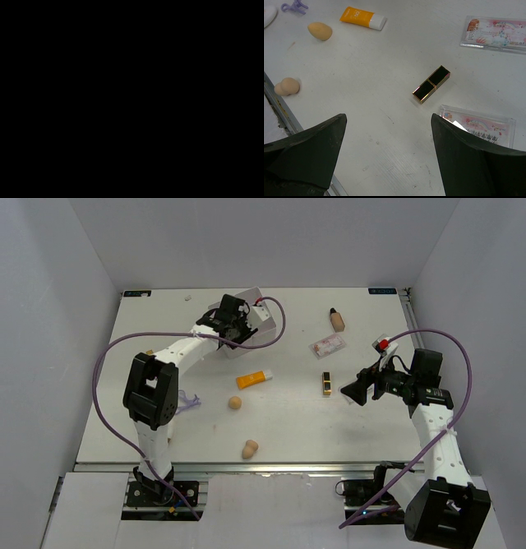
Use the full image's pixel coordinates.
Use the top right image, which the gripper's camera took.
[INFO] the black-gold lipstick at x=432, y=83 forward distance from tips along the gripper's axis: 12.1 centimetres
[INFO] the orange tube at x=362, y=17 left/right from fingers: 6.9 centimetres left
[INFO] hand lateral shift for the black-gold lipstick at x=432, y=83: 7.1 centimetres right
